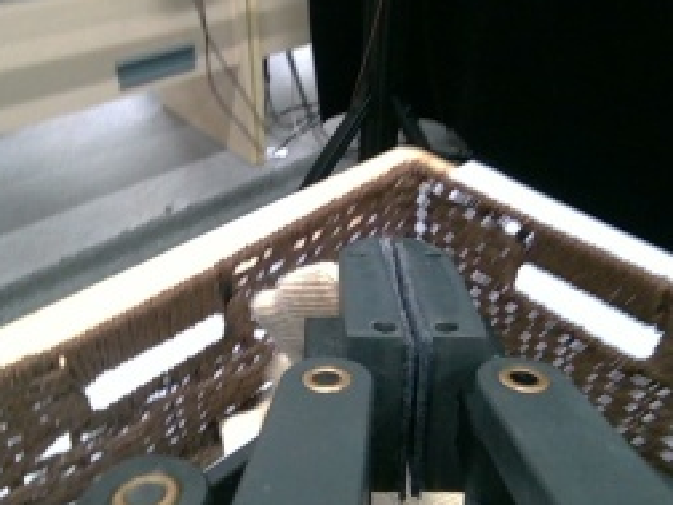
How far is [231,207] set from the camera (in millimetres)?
1652

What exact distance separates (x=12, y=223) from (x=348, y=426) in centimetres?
175.7

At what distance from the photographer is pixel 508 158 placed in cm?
152.0

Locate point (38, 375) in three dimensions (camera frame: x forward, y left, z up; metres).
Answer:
(0.249, 0.129, -0.053)

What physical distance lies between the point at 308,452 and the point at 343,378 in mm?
15

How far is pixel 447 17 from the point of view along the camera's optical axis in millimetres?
1501

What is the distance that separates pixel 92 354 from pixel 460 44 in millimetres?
1451

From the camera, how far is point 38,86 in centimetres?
131.5

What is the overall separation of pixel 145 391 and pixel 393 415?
0.788 feet

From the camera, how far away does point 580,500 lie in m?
0.053

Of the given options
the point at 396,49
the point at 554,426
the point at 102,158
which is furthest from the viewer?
the point at 102,158

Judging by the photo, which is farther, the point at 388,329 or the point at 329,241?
the point at 329,241

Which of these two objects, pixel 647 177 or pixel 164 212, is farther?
pixel 164 212

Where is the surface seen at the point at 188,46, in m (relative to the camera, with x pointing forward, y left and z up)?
(1.504, 0.387, 0.536)

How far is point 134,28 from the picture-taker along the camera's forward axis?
54.61 inches

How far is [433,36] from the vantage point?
5.047ft

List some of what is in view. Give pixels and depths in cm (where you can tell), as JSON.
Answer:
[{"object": "beige sock", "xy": [292, 303]}, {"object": "basket wall", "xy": [594, 265], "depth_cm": 29.8}]

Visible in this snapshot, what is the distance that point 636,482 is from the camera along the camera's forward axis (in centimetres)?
5.5
